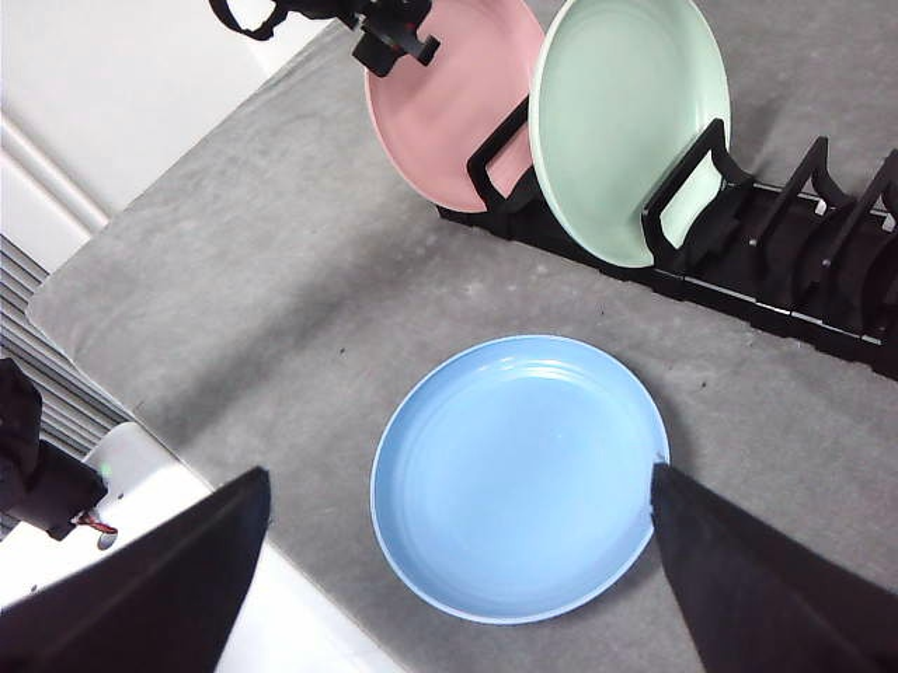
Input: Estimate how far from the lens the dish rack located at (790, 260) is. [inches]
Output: 17.0
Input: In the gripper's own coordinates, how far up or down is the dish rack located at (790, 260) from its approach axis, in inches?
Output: 1.4 down
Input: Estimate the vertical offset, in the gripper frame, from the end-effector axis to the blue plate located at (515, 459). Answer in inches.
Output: 6.5 down
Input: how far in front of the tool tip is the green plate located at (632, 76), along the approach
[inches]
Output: 15.2
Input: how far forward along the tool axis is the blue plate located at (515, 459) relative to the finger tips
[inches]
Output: 10.6
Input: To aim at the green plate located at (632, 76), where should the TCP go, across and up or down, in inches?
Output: 4.8 right, then 3.2 up
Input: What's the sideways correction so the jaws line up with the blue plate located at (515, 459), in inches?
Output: 1.5 right
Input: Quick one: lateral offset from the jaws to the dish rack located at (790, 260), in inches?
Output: 8.8 right
